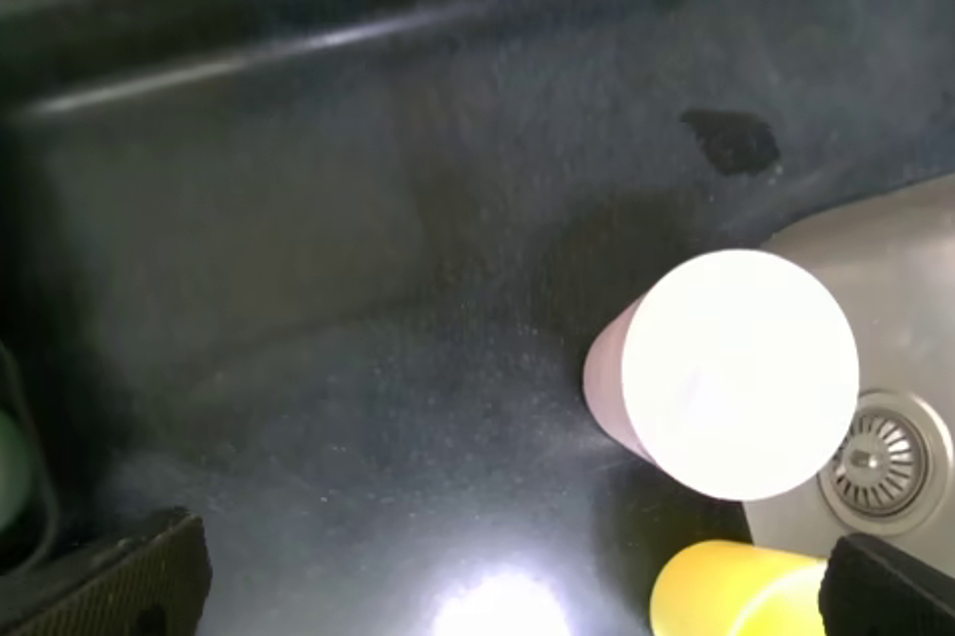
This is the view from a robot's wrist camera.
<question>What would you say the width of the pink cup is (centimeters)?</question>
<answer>about 7.8 centimeters</answer>
